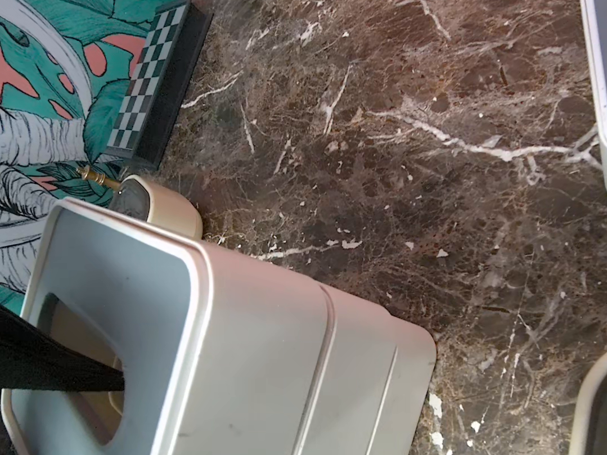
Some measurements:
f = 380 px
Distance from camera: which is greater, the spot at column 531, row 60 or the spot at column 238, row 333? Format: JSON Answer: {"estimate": "spot at column 531, row 60"}
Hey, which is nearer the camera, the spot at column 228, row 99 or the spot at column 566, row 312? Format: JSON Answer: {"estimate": "spot at column 566, row 312"}
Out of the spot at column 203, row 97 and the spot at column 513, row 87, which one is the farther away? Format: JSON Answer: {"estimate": "spot at column 203, row 97"}
